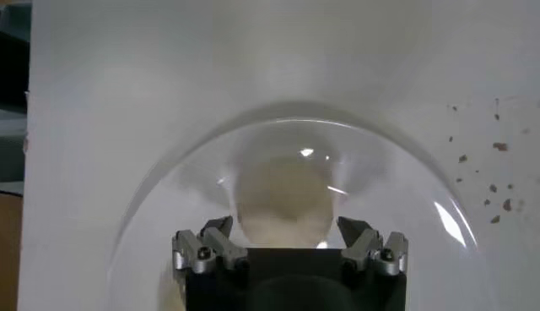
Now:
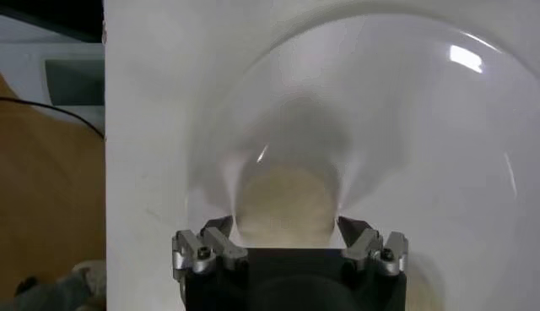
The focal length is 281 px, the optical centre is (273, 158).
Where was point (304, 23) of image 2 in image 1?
[222, 123]
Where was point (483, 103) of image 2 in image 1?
[390, 189]
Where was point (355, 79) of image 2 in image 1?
[271, 174]
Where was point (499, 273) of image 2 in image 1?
out of view
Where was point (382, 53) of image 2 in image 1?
[293, 150]
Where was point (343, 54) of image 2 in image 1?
[257, 153]
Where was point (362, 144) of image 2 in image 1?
[284, 234]
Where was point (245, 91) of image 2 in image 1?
[164, 194]
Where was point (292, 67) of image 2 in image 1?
[209, 168]
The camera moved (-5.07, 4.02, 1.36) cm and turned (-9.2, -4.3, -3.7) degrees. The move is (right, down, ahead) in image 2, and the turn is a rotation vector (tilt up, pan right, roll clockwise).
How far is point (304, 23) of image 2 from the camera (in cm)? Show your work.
In image 1: (222, 123)
Lens distortion: small
Without the rotation = (222, 123) rotated by (9.2, 4.3, 3.7) degrees = (246, 74)
Disparity in x = 246 - 304 = -58 px
Pixels from centre = 246 - 273 = -27 px
Depth = (focal length × move right - pixels from centre × move ahead) / disparity = (281 × (-5.07) - (-27) × 1.36) / (-58) = (-1424.67 - (-36.72)) / (-58) = -1387.95 / (-58) = 23.9 cm
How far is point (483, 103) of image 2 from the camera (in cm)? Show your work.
In image 1: (390, 189)
Lens distortion: small
Without the rotation = (390, 189) rotated by (9.2, 4.3, 3.7) degrees = (414, 152)
Disparity in x = 414 - 483 = -69 px
Pixels from centre = 414 - 273 = 141 px
Depth = (focal length × move right - pixels from centre × move ahead) / disparity = (281 × (-5.07) - 141 × 1.36) / (-69) = (-1424.67 - 191.76) / (-69) = -1616.43 / (-69) = 23.4 cm
